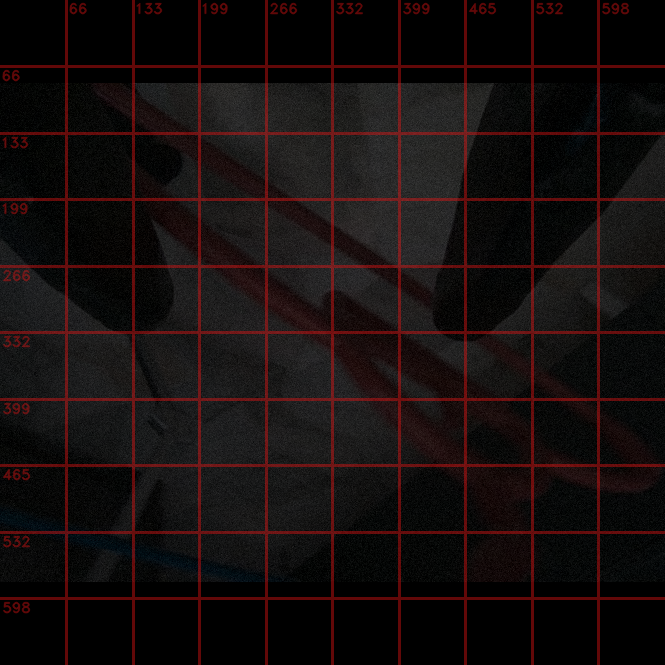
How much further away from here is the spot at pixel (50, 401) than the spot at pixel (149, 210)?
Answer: Around 0.859 m.
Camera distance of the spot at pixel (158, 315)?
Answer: Around 0.096 m.
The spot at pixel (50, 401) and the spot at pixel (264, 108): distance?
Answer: Around 0.801 m.
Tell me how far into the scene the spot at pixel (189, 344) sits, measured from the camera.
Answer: Around 0.911 m.
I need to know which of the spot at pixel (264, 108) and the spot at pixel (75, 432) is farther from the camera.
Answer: The spot at pixel (75, 432).
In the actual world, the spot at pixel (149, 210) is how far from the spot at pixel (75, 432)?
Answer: Around 1.113 m.
